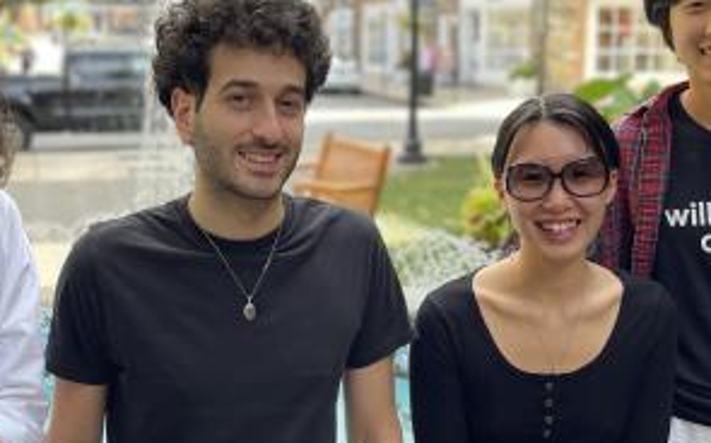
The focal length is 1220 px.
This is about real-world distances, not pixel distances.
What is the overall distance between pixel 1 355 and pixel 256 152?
56 cm

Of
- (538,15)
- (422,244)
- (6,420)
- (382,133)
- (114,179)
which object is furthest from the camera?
(538,15)

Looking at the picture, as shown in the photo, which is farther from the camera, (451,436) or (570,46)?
(570,46)

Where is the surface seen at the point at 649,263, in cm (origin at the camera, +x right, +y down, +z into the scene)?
(59, 8, 245)

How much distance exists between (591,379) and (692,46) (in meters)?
0.67

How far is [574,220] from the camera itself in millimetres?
2326

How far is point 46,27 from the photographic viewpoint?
69719 mm

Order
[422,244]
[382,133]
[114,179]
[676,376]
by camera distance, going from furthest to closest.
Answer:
[382,133], [114,179], [422,244], [676,376]

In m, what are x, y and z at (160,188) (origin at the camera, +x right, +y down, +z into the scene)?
(-1.67, -0.28, 10.39)

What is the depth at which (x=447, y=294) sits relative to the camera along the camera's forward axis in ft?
7.86

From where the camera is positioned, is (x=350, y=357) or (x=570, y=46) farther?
(x=570, y=46)

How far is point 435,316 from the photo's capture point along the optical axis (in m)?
2.36

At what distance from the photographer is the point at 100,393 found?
2.18m

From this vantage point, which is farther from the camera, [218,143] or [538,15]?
[538,15]

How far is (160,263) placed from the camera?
216 centimetres

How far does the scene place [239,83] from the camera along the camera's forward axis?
216 cm

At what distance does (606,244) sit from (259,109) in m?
0.80

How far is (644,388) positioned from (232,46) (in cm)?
101

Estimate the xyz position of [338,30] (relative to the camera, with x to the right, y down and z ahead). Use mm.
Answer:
(-819, -9203, 58898)

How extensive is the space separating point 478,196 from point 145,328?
7.46 metres

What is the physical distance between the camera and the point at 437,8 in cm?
4516

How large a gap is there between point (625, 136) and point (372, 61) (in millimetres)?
52518

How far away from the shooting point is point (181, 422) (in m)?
2.14
